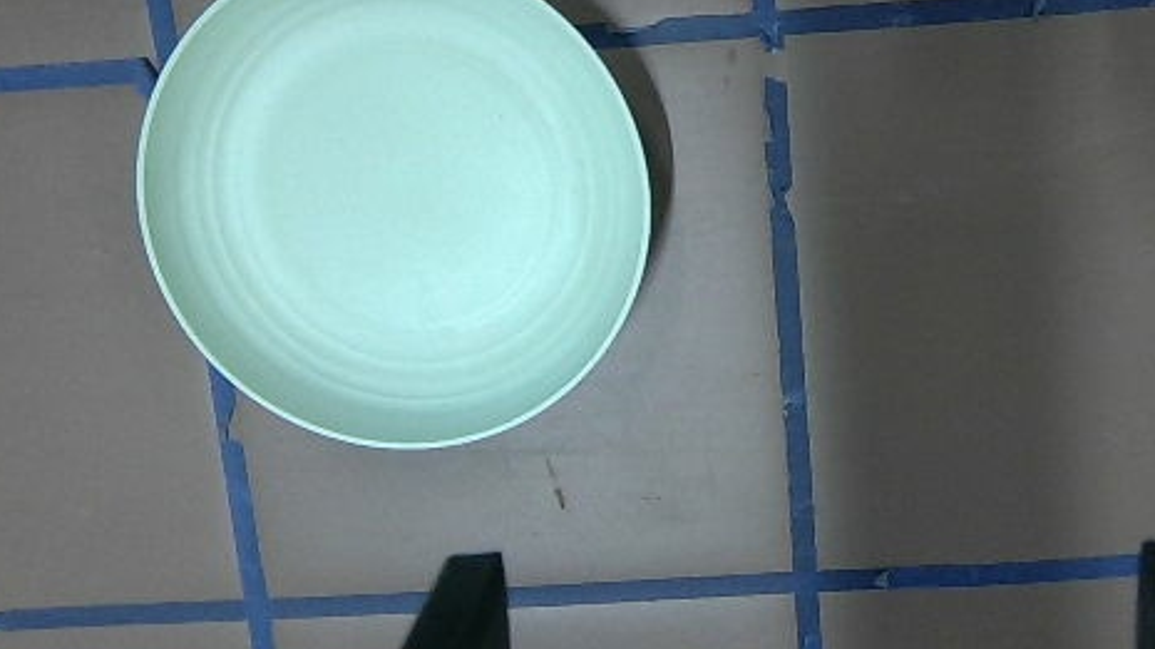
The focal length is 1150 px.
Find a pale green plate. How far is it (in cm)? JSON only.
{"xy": [391, 175], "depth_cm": 46.6}
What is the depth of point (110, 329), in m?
0.486
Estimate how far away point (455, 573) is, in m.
0.142
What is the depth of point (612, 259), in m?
0.458
